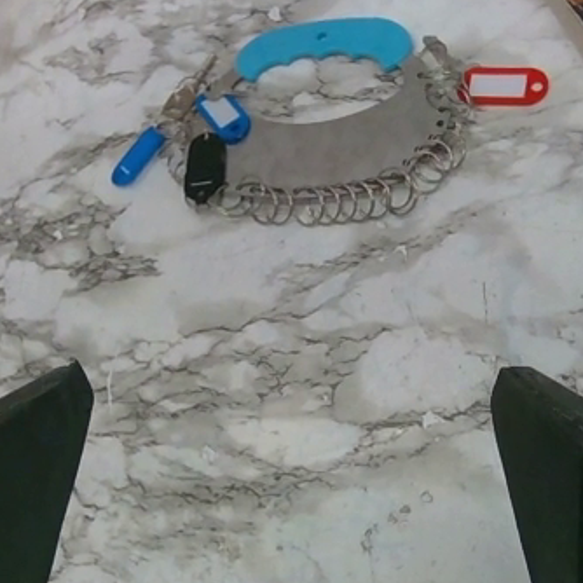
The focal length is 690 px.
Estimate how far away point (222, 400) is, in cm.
38.1
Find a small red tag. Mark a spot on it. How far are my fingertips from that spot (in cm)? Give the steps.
Where the fingertips would meet: pixel (289, 379), depth ≈ 14.9 cm
Small red tag: pixel (489, 86), depth ≈ 37.8 cm
Ahead = object depth - fingertip depth = 37.8 - 14.9 = 22.9 cm
Right of the fingertips ≈ 10.0 cm
Down from the fingertips ≈ -13.3 cm
Straight-line distance = √(ahead² + right² + down²) = √(22.9² + 10.0² + (-13.3)²) = 28.3 cm
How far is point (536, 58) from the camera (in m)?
0.37
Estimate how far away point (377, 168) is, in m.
0.39
